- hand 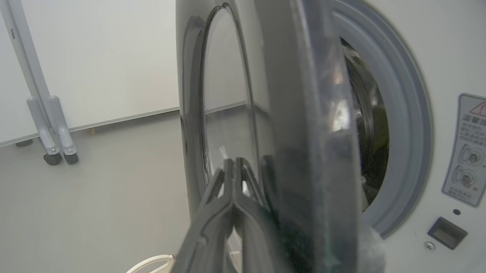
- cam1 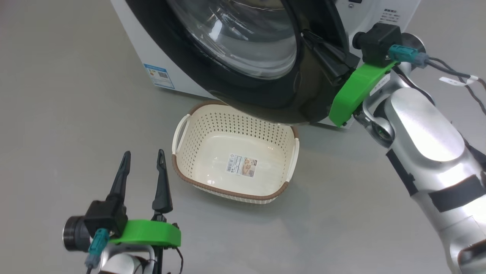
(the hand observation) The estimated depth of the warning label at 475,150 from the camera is 17.0cm.
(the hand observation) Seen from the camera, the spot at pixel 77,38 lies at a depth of 97.3cm.
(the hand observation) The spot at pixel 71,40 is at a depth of 96.5cm.
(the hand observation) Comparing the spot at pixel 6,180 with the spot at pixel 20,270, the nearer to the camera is the spot at pixel 20,270.
